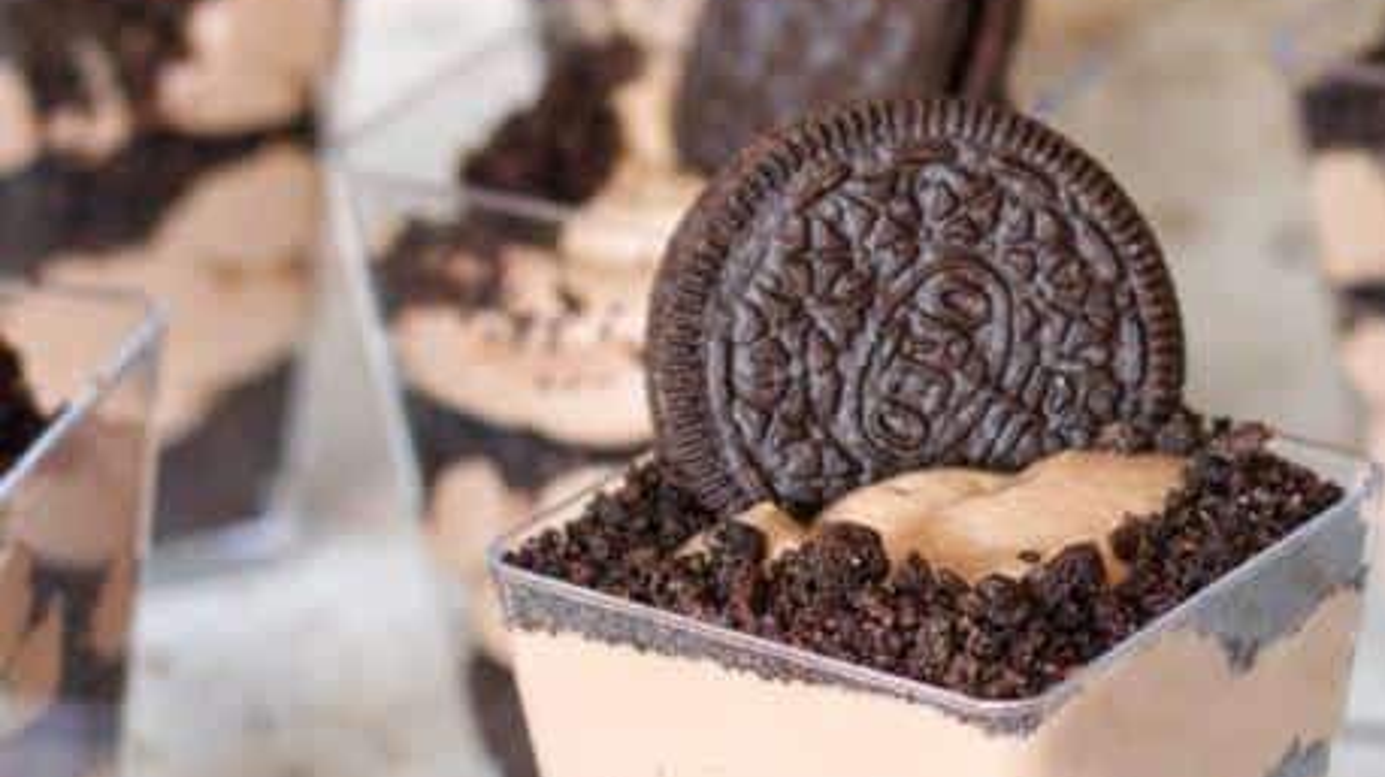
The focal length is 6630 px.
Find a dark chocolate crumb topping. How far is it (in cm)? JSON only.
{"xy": [926, 600], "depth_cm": 53.4}
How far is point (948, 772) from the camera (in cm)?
52.6
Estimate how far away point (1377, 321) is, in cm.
65.9
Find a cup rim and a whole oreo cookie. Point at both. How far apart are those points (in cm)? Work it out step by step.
Cup rim: at (896, 681), depth ≈ 52.5 cm
Whole oreo cookie: at (902, 309), depth ≈ 55.9 cm
Difference in the image plane ≈ 2.9 cm
Depth difference = 55.9 - 52.5 = 3.4 cm
Total distance = √(difference in the image plane² + depth difference²) = √(2.9² + 3.4²) = 4.5 cm
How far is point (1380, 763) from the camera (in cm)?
67.3
